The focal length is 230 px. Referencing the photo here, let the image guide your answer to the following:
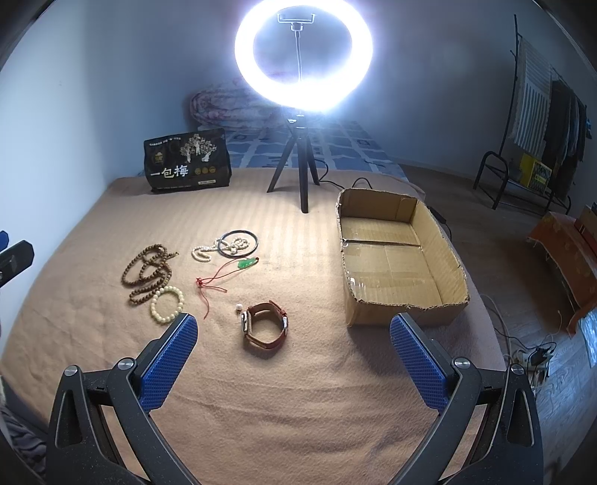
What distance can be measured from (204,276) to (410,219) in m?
0.41

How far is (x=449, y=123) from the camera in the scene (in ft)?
4.36

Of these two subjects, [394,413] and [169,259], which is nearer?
[394,413]

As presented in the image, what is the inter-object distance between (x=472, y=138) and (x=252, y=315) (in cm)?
215.9

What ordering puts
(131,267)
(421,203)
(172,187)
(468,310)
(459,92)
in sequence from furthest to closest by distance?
1. (459,92)
2. (172,187)
3. (421,203)
4. (131,267)
5. (468,310)

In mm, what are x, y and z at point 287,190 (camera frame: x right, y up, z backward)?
(-15, 138, -545)

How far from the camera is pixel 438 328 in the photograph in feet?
0.87

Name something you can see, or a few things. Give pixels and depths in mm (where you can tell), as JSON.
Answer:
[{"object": "small white bead", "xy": [239, 307], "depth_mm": 293}, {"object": "tan blanket", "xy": [299, 403], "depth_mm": 205}, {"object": "open cardboard box", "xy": [440, 239], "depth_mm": 324}, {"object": "ring light", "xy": [303, 56]}, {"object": "brown-strapped watch", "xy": [266, 324], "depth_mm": 280}]

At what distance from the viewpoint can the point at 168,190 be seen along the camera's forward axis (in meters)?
0.55

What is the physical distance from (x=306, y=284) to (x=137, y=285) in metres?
0.28

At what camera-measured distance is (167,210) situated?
481 mm

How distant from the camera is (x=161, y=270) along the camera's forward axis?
13.37 inches

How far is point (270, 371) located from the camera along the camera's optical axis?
0.23 metres

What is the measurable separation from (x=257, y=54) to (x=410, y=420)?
0.62 m

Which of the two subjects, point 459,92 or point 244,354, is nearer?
point 244,354

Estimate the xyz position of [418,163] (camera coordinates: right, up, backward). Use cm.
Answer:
(103.4, 70.2, -161.0)

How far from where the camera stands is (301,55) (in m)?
0.32

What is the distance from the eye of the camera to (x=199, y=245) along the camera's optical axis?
390 mm
